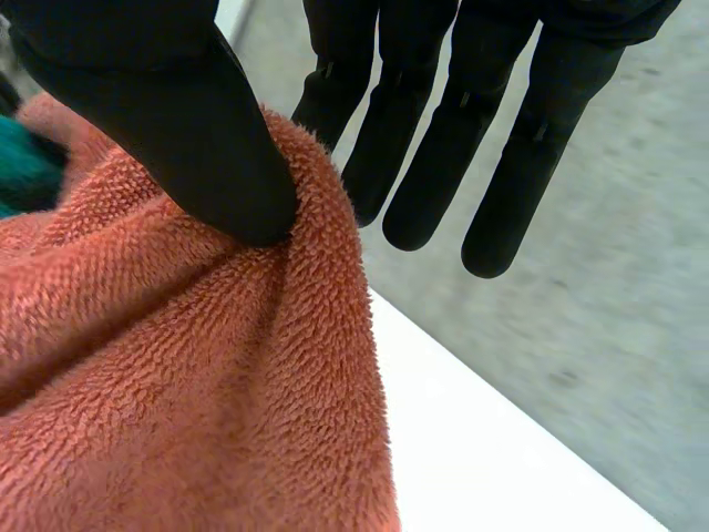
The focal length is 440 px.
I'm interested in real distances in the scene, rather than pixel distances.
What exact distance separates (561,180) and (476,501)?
0.391m

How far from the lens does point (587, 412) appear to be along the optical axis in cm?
54.9

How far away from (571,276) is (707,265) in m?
0.137

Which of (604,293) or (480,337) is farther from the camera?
(480,337)

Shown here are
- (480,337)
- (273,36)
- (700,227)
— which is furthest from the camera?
(273,36)

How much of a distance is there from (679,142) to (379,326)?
42.1 cm

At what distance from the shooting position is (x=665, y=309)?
501 millimetres

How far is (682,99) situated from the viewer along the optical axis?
19.01 inches

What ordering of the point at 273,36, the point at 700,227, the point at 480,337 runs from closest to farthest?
the point at 700,227, the point at 480,337, the point at 273,36

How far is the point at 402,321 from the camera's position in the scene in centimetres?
65.0

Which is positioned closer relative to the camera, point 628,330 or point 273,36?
point 628,330

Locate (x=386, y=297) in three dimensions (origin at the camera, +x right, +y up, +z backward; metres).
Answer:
(0.056, -0.055, -0.689)

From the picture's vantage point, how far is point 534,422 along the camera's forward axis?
57.8 centimetres

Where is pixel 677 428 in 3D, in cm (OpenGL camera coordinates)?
(38.0, -19.3, -50.2)

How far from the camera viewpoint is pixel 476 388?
59.3 cm

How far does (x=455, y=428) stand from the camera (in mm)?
516

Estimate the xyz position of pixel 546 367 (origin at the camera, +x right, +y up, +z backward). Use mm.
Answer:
(258, -138, -572)

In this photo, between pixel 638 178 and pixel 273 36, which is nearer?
pixel 638 178

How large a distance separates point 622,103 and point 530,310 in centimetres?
27.4

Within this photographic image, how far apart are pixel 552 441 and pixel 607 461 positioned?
2.58 inches

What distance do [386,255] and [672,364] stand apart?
0.390 m

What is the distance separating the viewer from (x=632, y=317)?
0.519 m

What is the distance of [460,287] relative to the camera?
2.060 feet
